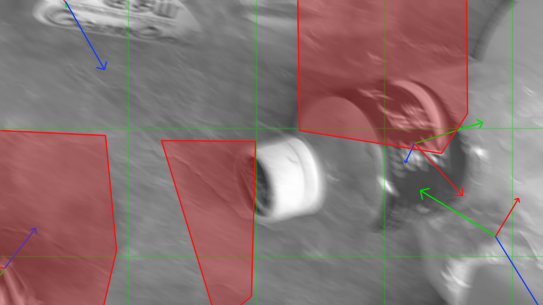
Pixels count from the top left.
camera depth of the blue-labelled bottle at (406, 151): 19.1 cm
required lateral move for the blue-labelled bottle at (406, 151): right
